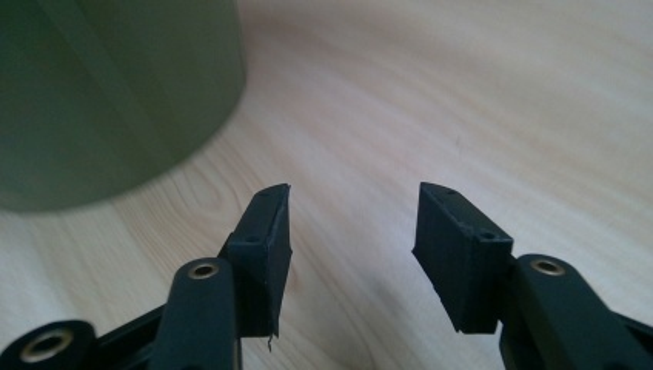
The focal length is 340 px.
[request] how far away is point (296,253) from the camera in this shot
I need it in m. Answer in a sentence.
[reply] It's about 0.132 m away.
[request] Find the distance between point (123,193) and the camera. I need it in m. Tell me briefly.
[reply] About 0.149 m.
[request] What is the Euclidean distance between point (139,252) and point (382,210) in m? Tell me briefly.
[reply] Roughly 0.101 m in a straight line.
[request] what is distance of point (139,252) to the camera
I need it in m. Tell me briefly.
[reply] Maybe 0.134 m.
